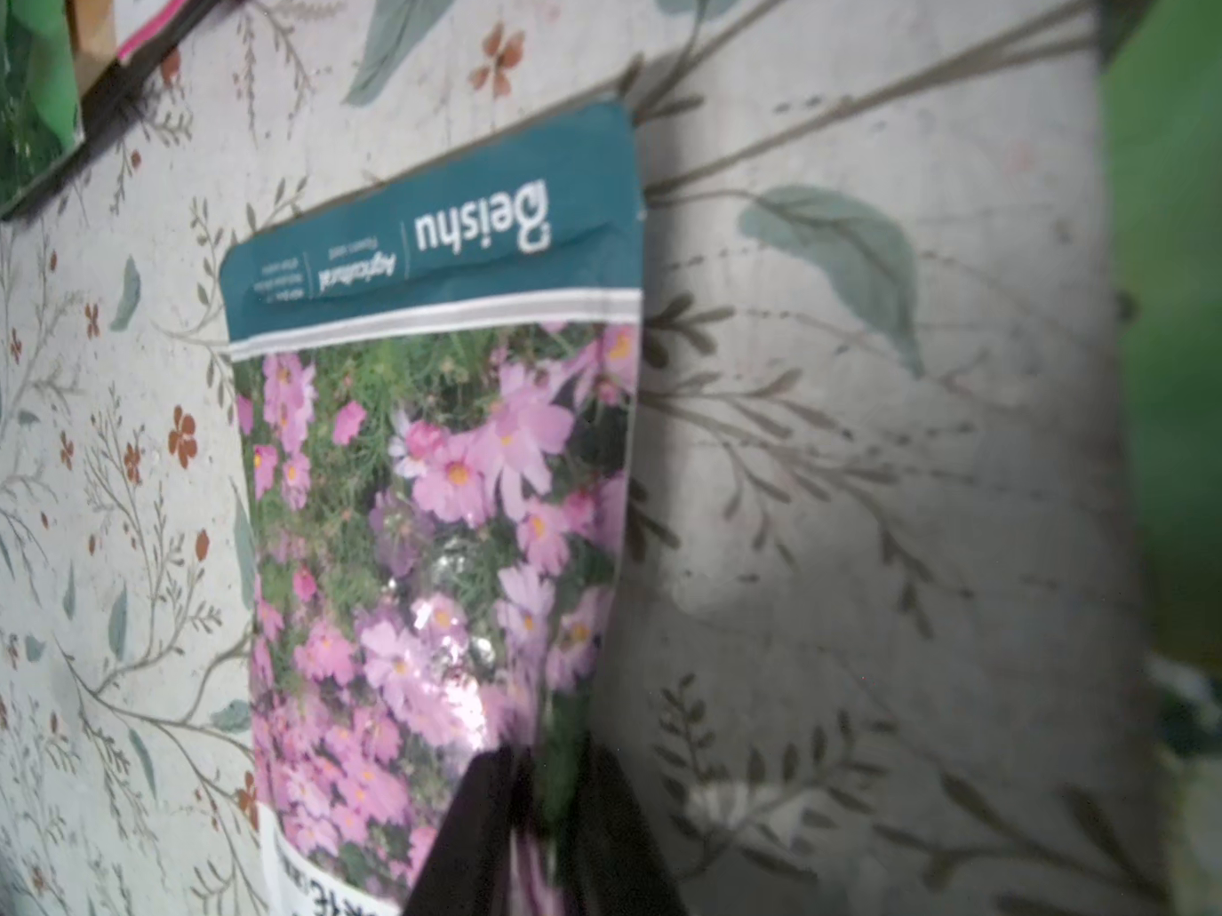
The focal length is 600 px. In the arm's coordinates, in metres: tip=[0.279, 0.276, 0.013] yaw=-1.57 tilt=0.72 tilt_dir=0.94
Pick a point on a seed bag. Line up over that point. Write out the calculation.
Seed bag: at (435, 313)
Where the gripper would land: (576, 761)
Offset right in the picture ≈ -0.021 m
Offset up in the picture ≈ 0.070 m
Picture right, in the arm's axes = (cos(yaw), sin(yaw)) = (cos(-1.57), sin(-1.57)) = (0.001, -1.000)
Picture up, in the arm's axes = (-sin(yaw), cos(yaw)) = (1.000, 0.001)
Move = offset right × picture right + offset up × picture up = -0.021 × (0.001, -1.000) + 0.070 × (1.000, 0.001) = (0.070, 0.021) m
Goal = tip + move = (0.279, 0.276) + (0.070, 0.021) = (0.349, 0.297) m
Length of the move = √(0.070² + 0.021²) = 0.073 m
Lined up to begin with (within 0.02 m)? 0.073 ≥ 0.02, so no
